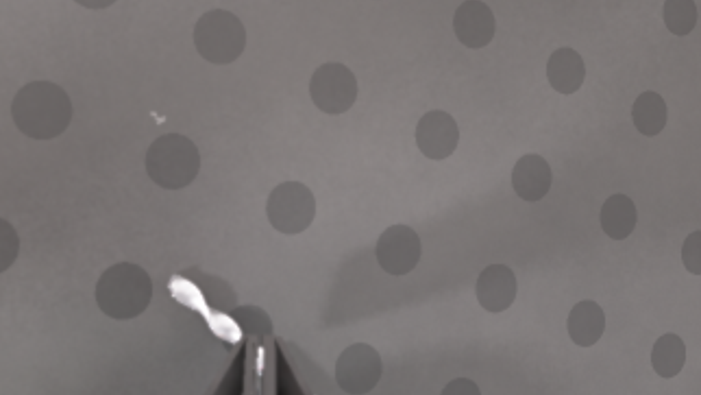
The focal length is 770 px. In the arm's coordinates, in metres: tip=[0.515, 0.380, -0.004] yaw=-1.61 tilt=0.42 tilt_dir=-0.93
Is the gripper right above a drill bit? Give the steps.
Drill bit: pixel (222, 323)
Spot straight below the gripper: (235, 346)
Gap right in the image ≈ -0.004 m
Gap up in the image ≈ 0.006 m
Image right, in the arm's axes = (cos(yaw), sin(yaw)) = (cos(-1.61), sin(-1.61)) = (-0.039, -0.999)
Image up, in the arm's axes = (-sin(yaw), cos(yaw)) = (0.999, -0.039)
Move = gap right × image right + gap up × image up = -0.004 × (-0.039, -0.999) + 0.006 × (0.999, -0.039) = (0.006, 0.004) m
New position = tip + move = (0.515, 0.380) + (0.006, 0.004) = (0.521, 0.384) m
Length of the move = √(0.006² + 0.004²) = 0.007 m
Lined up (within 0.02 m)? 0.007 < 0.02, so yes
